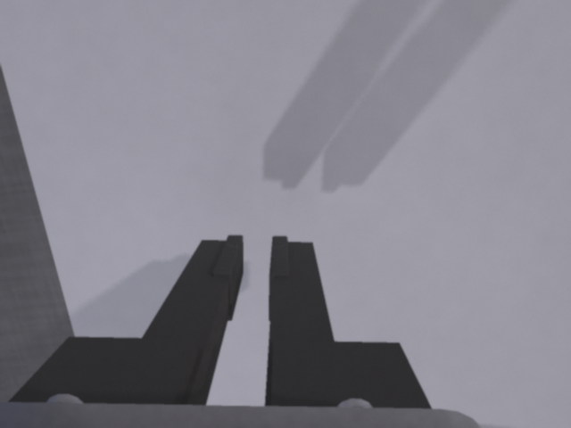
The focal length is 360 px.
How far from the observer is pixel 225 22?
124mm

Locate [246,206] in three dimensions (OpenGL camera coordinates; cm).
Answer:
(-1.5, 0.3, -14.2)

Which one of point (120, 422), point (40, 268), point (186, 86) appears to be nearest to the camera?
point (120, 422)

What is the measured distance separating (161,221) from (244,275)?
4.0 cm

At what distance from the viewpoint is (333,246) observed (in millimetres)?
146

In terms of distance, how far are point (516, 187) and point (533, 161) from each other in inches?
0.43

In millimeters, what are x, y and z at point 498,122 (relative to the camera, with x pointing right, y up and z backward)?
(77, 33, -131)

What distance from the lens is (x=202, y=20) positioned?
12.4 centimetres

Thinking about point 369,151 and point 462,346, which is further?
point 462,346

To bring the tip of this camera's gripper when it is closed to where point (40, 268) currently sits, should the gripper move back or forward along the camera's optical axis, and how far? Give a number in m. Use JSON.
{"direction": "forward", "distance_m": 0.026}

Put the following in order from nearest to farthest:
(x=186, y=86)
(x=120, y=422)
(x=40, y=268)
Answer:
(x=120, y=422) < (x=186, y=86) < (x=40, y=268)

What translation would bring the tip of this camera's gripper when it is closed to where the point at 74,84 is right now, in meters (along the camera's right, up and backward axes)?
(-0.067, 0.062, -0.004)

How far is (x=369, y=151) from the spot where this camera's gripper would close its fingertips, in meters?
0.057

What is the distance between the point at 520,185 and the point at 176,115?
0.132 m

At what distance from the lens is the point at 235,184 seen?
140 mm

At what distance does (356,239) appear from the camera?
0.476ft

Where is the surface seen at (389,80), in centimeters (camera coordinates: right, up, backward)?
(3.7, 4.7, -12.8)

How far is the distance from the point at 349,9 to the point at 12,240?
159 mm

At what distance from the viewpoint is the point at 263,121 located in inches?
5.23

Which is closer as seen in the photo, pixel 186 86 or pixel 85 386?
pixel 85 386

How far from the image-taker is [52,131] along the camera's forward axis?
136 mm

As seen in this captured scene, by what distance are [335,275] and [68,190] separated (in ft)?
0.368

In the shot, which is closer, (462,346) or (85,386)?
(85,386)

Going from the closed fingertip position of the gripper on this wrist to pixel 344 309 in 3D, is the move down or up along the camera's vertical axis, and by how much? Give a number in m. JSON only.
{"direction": "down", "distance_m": 0.027}

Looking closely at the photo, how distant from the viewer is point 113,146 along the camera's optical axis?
0.449ft

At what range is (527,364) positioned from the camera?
0.159 metres

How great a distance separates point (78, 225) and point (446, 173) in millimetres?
146
